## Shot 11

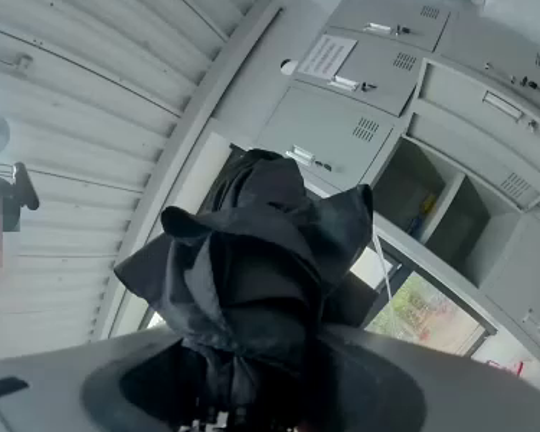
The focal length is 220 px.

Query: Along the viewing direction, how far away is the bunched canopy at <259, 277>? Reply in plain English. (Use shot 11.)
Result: Along the camera's viewing axis, the bunched canopy at <259, 277> is 92 mm out.
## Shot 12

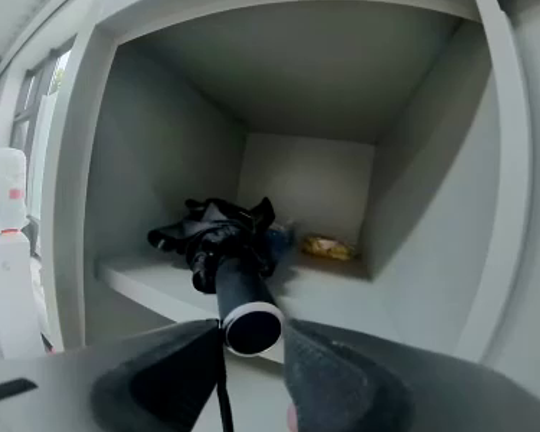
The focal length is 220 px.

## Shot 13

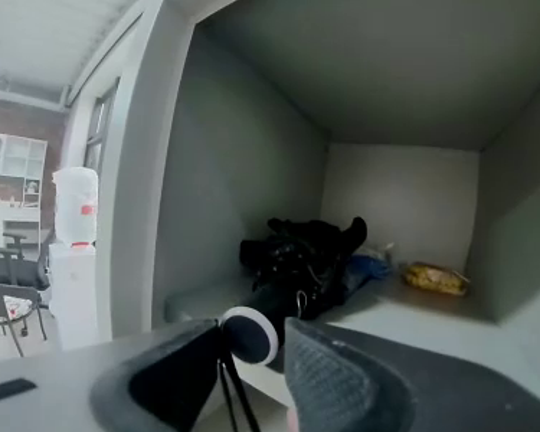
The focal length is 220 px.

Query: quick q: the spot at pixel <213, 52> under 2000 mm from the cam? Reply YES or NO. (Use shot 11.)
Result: YES.
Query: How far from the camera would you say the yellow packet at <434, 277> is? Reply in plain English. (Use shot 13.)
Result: Along the camera's viewing axis, the yellow packet at <434, 277> is 276 mm out.
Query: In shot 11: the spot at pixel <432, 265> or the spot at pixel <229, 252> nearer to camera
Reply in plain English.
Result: For the spot at pixel <432, 265> versus the spot at pixel <229, 252>, closer to the camera is the spot at pixel <229, 252>.
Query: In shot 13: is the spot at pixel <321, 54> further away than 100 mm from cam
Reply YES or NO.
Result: YES.
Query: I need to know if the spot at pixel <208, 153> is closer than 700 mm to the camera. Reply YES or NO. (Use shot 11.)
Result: NO.
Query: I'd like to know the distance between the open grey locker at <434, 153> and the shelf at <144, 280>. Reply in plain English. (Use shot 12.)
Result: As the crow flies, the open grey locker at <434, 153> to the shelf at <144, 280> is 269 mm.
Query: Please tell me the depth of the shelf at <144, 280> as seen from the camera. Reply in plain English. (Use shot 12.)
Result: The camera sees the shelf at <144, 280> at a depth of 174 mm.
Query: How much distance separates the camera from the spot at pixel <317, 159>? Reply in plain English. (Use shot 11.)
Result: The estimated depth of the spot at pixel <317, 159> from the camera is 696 mm.
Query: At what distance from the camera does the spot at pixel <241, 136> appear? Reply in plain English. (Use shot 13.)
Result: Measured from the camera, the spot at pixel <241, 136> is 209 mm away.
